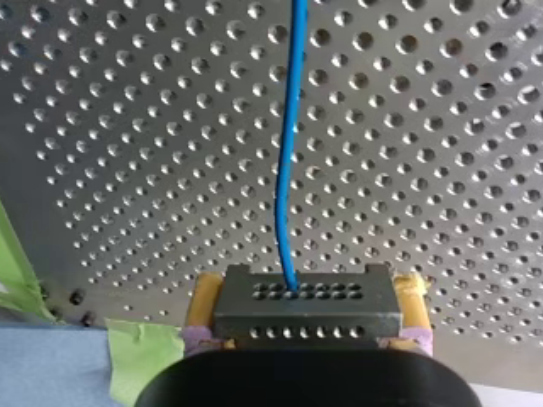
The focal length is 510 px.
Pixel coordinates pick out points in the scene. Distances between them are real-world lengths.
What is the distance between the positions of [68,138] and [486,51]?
0.233 m

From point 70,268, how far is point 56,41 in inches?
7.48

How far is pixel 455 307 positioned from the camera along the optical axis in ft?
1.120

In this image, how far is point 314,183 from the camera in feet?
0.975

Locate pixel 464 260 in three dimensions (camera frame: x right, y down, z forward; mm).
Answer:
(120, 35, 312)

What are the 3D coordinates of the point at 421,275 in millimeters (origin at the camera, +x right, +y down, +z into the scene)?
(98, 47, 328)

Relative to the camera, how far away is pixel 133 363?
0.451 m

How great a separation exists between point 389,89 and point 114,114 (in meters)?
0.151

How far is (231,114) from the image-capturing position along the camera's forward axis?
278 millimetres

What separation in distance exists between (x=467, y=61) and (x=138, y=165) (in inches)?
7.69

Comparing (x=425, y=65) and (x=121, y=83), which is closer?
(x=425, y=65)

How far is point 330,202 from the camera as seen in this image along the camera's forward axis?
0.999ft

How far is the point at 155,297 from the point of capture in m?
0.401

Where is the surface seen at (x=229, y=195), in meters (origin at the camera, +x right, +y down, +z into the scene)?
(-0.025, -0.005, 0.315)

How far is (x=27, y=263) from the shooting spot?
1.332 feet

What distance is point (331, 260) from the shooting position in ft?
1.103

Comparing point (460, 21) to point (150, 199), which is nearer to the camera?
point (460, 21)

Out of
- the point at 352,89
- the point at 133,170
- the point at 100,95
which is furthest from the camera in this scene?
the point at 133,170

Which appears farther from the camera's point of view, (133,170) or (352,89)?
(133,170)

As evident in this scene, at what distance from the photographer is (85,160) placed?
12.60 inches

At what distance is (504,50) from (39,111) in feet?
0.825

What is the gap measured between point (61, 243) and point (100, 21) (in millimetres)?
183

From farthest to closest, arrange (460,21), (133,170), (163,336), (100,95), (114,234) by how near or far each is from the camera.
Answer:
(163,336) > (114,234) > (133,170) > (100,95) > (460,21)
